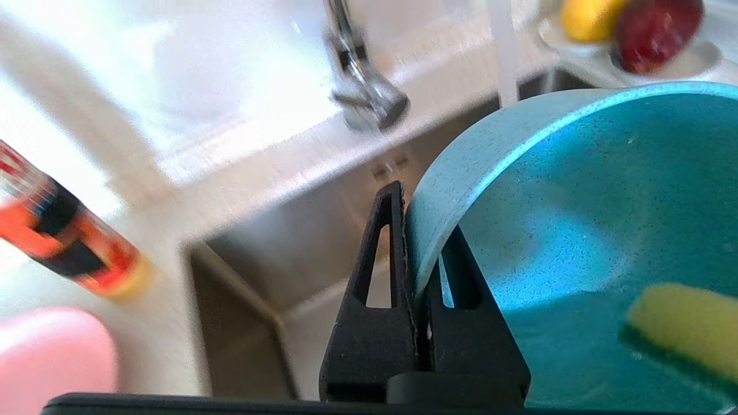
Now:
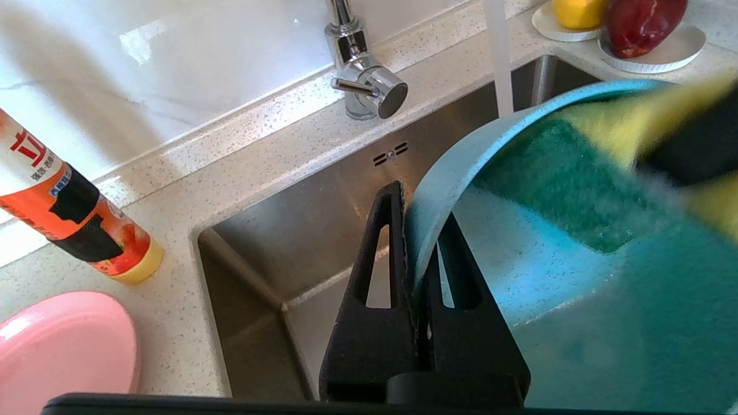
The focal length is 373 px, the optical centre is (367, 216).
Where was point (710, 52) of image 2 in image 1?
[728, 69]
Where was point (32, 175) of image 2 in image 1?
[13, 193]
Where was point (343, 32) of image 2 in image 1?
[344, 42]
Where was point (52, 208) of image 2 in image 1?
[33, 226]
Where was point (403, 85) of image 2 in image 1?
[405, 98]
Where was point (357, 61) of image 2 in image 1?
[359, 75]
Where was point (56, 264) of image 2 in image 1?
[42, 276]
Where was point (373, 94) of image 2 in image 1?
[373, 108]
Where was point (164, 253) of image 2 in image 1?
[153, 268]
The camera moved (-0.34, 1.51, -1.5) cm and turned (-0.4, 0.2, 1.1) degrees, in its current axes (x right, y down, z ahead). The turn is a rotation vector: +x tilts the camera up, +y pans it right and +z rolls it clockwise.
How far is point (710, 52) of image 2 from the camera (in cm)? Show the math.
Match in image 1: (728, 69)
Lens distortion: too large to triangulate
Depth ≈ 39.3 cm
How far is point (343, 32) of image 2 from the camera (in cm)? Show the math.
Match in image 1: (344, 42)
Lens distortion: small
With the camera's turn undone = (344, 42) rotated by (0.4, -0.2, -1.1) degrees = (339, 39)
Disparity in y = 39 - 32 = 7 px, too small to triangulate
Depth ≈ 39.4 cm
